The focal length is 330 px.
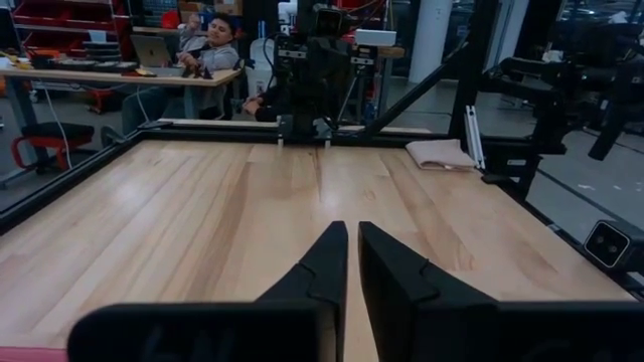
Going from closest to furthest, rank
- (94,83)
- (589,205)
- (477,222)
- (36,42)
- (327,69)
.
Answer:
(477,222) → (327,69) → (94,83) → (589,205) → (36,42)

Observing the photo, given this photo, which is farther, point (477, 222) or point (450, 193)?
point (450, 193)

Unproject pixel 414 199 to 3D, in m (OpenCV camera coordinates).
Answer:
(0.147, 0.026, 0.533)

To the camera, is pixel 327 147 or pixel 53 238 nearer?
pixel 53 238

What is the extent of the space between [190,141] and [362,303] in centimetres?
57.3

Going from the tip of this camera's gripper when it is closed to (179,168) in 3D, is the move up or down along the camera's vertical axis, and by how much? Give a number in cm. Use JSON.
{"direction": "up", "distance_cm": 4.7}

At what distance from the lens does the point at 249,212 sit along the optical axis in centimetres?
47.0

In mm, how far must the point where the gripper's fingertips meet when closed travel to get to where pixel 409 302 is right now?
48

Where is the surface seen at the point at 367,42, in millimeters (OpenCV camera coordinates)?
(302, -984, 2262)

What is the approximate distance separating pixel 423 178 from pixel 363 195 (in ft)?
0.47

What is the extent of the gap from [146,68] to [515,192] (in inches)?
83.89

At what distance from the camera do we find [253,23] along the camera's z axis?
3.47 meters

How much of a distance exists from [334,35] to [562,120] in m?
0.59

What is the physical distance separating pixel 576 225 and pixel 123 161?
2.65 m

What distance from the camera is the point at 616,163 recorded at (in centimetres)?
326.4

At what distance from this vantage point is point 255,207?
19.02 inches

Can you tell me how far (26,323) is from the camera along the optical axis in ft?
0.93

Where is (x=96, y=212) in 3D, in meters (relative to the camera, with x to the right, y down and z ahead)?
(-0.317, 0.040, 0.448)

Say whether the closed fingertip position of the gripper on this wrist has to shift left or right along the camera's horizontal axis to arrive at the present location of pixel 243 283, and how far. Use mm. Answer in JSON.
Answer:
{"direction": "left", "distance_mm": 95}

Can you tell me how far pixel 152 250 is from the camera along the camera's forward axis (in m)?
0.38

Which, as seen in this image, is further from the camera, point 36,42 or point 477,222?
point 36,42

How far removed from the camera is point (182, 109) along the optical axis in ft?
8.03

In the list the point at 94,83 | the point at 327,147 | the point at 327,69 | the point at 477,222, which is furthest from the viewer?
the point at 94,83

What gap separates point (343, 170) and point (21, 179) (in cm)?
270.9

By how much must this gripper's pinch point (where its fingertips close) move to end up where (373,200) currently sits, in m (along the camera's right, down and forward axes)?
(0.069, 0.008, 0.413)

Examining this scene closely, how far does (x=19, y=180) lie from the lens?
7.375ft

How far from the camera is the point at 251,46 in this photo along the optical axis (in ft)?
10.92
